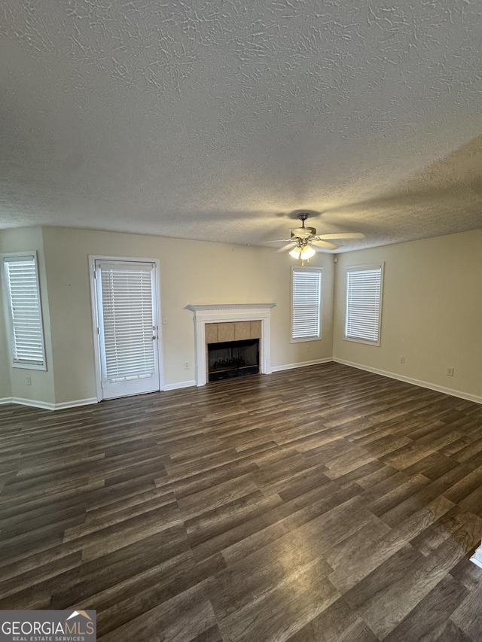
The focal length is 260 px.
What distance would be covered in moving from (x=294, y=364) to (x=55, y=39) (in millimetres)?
5615

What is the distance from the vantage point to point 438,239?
4254 mm

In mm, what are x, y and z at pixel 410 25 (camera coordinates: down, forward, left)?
(-1061, 919, -609)

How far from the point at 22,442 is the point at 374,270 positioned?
626 cm

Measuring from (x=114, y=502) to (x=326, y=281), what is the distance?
5.57 m

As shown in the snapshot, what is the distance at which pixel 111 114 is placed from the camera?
138 centimetres

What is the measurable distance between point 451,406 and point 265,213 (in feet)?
12.6

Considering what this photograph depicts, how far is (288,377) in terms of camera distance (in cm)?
517

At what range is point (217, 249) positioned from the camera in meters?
4.79

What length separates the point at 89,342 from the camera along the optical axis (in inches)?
157

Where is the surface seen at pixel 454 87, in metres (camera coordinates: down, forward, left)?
(-1.09, 1.20, -1.00)

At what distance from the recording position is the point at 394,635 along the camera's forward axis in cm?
126

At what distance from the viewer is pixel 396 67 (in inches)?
43.1

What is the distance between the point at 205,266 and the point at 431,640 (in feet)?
15.1

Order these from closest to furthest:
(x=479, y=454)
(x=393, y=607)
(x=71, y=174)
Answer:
(x=393, y=607)
(x=71, y=174)
(x=479, y=454)

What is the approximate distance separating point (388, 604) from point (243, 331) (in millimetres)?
4037

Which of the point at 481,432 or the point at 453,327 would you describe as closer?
the point at 481,432

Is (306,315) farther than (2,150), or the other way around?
(306,315)

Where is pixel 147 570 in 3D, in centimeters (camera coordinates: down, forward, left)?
(152, 156, 57)

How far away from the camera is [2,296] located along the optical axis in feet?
12.9

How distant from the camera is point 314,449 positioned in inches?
109

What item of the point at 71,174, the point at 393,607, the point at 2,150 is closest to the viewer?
the point at 393,607

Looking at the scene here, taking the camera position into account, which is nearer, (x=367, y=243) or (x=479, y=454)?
(x=479, y=454)
